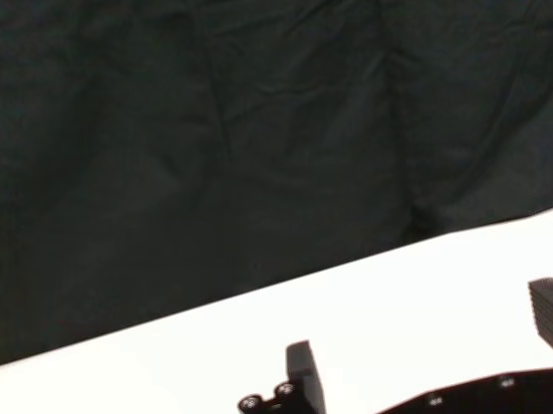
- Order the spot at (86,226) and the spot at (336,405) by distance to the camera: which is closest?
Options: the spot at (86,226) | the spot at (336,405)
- the spot at (336,405)
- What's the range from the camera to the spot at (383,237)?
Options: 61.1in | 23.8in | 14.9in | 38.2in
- 23.8in
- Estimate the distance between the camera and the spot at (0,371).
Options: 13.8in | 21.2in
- 21.2in
